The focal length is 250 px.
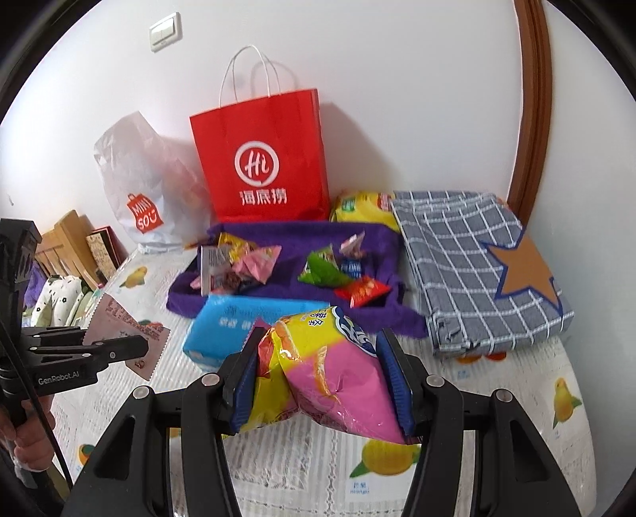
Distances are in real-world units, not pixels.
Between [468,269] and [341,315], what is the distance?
30.6 centimetres

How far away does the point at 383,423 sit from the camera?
73mm

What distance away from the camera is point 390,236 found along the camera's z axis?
0.395m

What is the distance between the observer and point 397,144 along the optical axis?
0.439m

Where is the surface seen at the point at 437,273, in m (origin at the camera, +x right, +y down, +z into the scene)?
(0.151, 0.003, 0.300)

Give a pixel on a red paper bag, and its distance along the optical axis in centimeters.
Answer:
(262, 159), 37.8 centimeters

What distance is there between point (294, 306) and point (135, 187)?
0.407 m

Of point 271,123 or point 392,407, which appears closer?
point 392,407

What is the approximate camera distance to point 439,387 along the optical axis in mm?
70

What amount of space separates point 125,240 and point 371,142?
855 millimetres

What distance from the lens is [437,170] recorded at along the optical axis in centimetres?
46.3

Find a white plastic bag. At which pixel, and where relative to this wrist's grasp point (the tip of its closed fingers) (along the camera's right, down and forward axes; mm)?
(142, 186), offset (-348, -198, 229)

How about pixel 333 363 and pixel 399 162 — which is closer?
pixel 333 363

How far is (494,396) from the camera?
0.061 meters

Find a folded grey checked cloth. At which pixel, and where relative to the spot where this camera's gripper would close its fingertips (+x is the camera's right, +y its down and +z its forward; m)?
[477,262], offset (0.248, -0.050, 0.211)

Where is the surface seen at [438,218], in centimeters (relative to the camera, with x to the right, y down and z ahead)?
(21.4, -9.7, 41.5)

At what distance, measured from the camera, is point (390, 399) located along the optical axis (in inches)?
3.12

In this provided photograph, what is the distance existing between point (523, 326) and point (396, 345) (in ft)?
0.933

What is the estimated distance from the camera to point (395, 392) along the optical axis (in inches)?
3.11

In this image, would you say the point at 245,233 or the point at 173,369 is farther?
the point at 245,233

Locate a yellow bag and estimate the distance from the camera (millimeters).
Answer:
(357, 205), 458 millimeters
